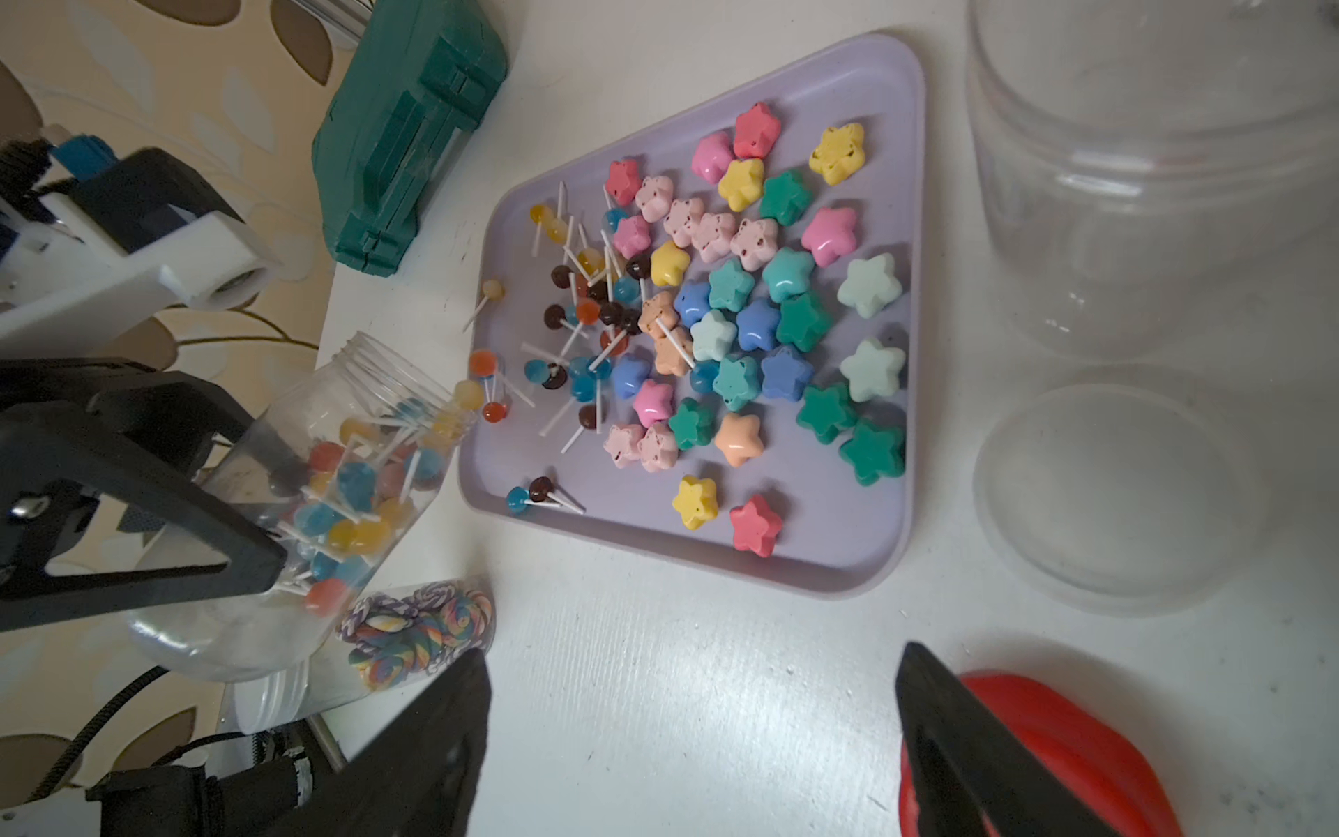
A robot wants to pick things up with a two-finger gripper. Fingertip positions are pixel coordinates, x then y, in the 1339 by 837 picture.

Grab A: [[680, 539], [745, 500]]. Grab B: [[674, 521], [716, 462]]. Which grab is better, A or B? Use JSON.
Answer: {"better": "B", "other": "blocked"}

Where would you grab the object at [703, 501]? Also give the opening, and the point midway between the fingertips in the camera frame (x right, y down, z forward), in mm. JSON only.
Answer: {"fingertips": [[673, 515], [731, 485]], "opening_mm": 36, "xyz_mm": [10, 41, 226]}

